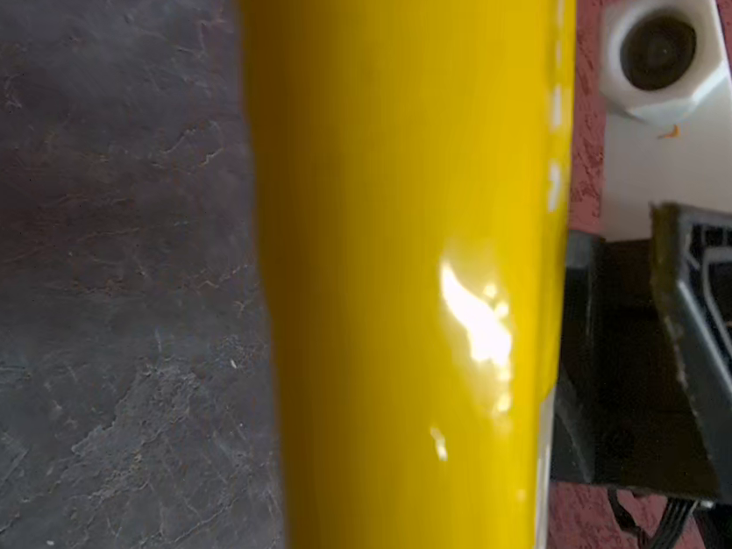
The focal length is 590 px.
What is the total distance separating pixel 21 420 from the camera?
0.259m

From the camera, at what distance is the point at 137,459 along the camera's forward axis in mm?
300

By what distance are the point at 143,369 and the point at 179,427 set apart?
36 mm

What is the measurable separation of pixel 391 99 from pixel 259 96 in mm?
11

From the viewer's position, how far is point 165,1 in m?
0.524

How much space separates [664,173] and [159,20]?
1.450 feet

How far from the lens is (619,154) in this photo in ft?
0.621

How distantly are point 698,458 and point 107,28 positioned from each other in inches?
17.32

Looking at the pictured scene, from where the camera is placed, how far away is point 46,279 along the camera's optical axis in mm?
300

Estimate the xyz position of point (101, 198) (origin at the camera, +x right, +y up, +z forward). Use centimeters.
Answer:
(-14.9, 3.9, 35.7)

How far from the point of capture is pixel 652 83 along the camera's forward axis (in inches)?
6.89

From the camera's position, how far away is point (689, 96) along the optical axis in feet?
0.549

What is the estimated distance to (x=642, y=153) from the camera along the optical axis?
185 mm

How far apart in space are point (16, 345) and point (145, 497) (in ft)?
0.292

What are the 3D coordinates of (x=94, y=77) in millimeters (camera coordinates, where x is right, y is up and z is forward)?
(-169, 115, 399)

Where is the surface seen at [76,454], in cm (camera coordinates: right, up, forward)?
(-12.8, -7.6, 27.4)

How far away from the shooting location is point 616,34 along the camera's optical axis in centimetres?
17.8
